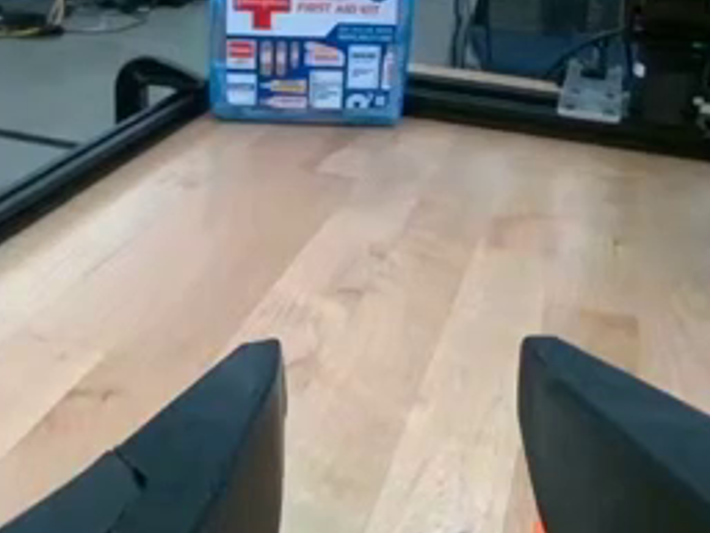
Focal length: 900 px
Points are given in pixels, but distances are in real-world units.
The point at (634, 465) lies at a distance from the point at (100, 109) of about 353.9 cm.
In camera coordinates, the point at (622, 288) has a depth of 51.3 cm.
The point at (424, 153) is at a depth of 69.2 cm.
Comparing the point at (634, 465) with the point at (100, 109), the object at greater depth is the point at (100, 109).
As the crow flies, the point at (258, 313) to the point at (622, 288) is 20.8 cm.
